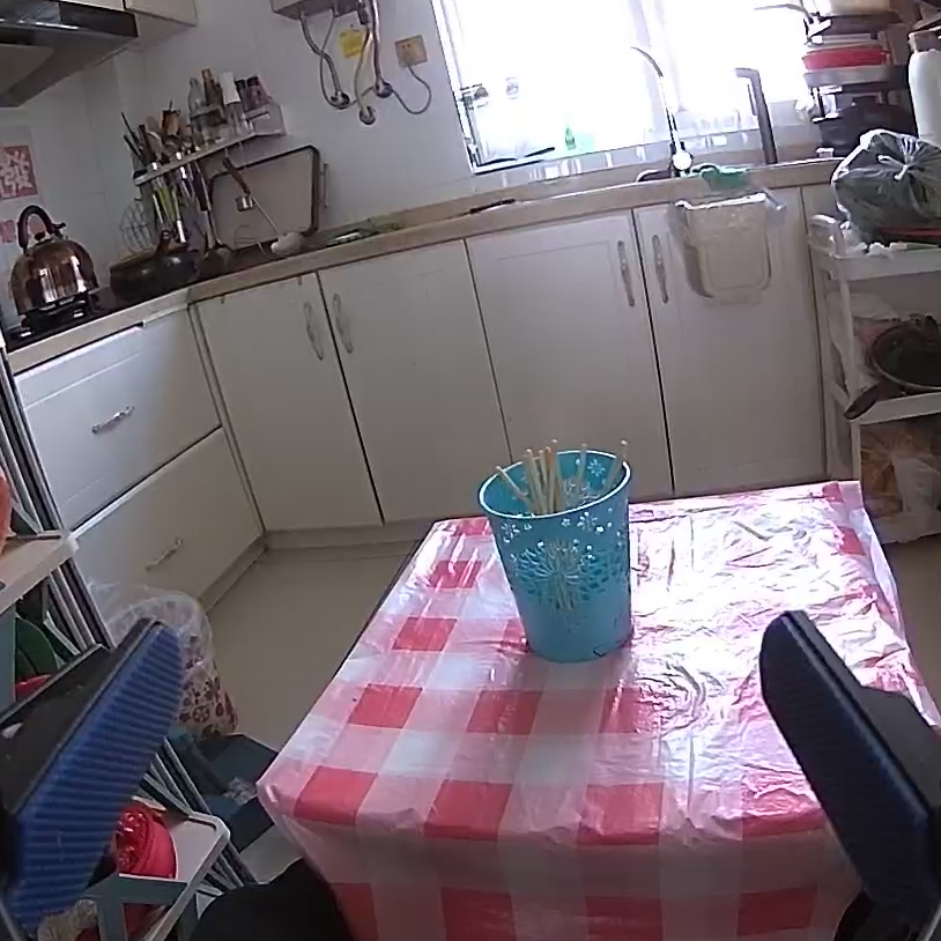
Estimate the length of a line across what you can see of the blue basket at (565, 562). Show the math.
True size: about 11.0 cm
Edges: (499, 557), (629, 555)
Size in the image = sqrt((629 - 499)^2 + (557 - 555)^2) = 130 px
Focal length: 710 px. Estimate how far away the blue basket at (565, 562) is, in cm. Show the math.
Distance from the camera = focal length * true size / size in the image = 710 * 11.0 / 130 = 60.1 cm
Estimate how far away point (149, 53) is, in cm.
204.6
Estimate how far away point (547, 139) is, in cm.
197.7
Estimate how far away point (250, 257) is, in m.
2.040
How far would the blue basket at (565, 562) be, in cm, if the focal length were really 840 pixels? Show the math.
Distance from the camera = focal length * true size / size in the image = 840 * 11.0 / 130 = 71.1 cm
